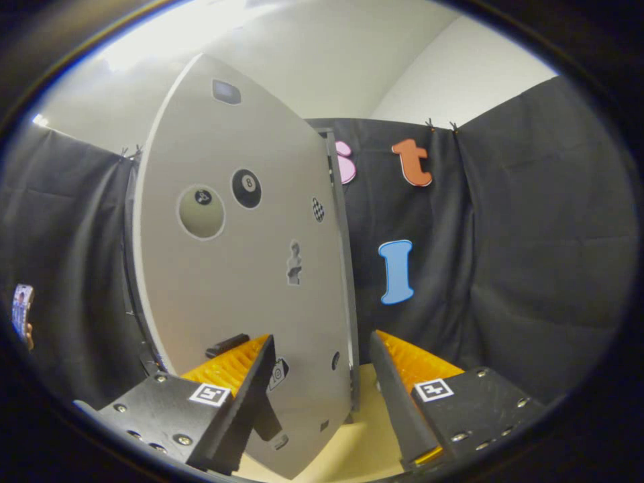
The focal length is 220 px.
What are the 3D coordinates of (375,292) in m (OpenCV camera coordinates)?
(0.254, 0.275, 0.998)

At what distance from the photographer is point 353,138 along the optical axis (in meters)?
0.96

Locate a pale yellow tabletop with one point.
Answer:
[357,443]

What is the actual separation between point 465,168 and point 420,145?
282 millimetres

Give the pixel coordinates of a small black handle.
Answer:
(228, 345)

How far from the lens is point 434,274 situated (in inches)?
38.71

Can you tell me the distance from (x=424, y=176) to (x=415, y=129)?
0.32m

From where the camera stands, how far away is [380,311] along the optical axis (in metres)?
1.00

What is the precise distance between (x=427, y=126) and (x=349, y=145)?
20.34 inches

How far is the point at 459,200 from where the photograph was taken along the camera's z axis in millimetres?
939

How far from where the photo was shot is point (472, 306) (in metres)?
0.94

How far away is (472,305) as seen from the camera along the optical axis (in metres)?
0.94

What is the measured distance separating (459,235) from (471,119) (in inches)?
29.55

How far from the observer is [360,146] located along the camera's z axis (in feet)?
3.16

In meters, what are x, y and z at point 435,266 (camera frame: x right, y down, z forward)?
(0.565, 0.138, 0.983)

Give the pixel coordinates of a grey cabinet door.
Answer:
(237, 268)

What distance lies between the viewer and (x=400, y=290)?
997 millimetres
